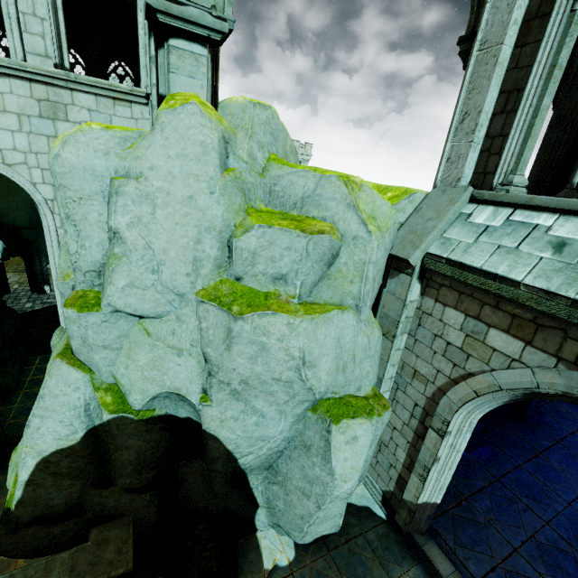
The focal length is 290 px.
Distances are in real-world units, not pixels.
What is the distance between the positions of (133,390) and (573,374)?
6.87 metres

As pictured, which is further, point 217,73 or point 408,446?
point 408,446

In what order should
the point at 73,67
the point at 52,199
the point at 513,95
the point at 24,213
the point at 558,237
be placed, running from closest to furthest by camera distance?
the point at 558,237
the point at 513,95
the point at 52,199
the point at 24,213
the point at 73,67

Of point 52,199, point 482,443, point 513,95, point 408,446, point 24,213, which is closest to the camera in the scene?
point 513,95

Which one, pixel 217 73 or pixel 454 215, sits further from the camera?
pixel 454 215

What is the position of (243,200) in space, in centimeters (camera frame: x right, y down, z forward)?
(-79, -152, 498)

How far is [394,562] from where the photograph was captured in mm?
6238

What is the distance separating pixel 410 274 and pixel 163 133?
5.07 m

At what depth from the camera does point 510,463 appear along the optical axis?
877 centimetres

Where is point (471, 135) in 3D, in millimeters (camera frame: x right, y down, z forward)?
(3401, -2864, 5375)

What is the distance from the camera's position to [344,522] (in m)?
6.82

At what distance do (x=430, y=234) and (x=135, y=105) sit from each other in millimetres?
8712

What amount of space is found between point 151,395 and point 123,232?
2.92 metres

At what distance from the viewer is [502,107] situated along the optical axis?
5.17 m

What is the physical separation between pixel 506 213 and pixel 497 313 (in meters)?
1.75

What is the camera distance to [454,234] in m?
5.39

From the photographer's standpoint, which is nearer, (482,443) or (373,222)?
(373,222)

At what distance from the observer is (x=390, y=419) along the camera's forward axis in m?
7.02

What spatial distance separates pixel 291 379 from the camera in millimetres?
4383

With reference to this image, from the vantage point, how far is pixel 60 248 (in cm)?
533

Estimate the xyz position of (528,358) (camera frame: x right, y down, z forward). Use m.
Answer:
(3.65, 1.07, 4.40)

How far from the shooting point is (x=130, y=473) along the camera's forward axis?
18.3 ft

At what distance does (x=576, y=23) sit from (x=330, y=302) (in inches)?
219
